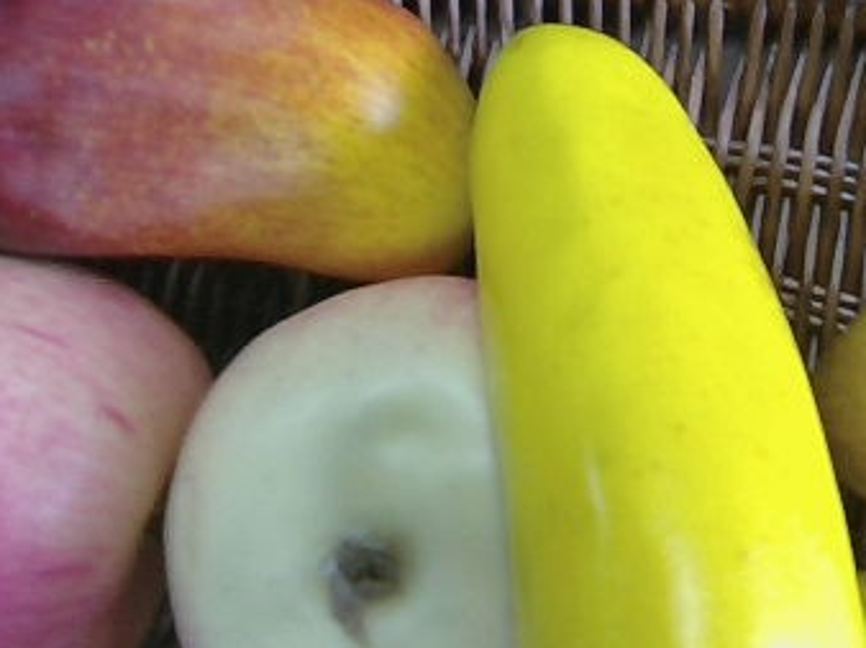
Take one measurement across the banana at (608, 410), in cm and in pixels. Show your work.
Actual size ≈ 3.6 cm
Endpoints: (495, 422), (811, 390)
Size in the image = sqrt((811 - 495)^2 + (422 - 390)^2) = 318 px
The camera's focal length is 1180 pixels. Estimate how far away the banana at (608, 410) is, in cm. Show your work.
Depth = focal length * actual size / size in the image = 1180 * 3.6 / 318 = 13.4 cm
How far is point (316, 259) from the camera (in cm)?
18.8
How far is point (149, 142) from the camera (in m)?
0.175
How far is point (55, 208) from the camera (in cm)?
17.6
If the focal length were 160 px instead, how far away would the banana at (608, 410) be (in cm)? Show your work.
Depth = focal length * actual size / size in the image = 160 * 3.6 / 318 = 1.8 cm
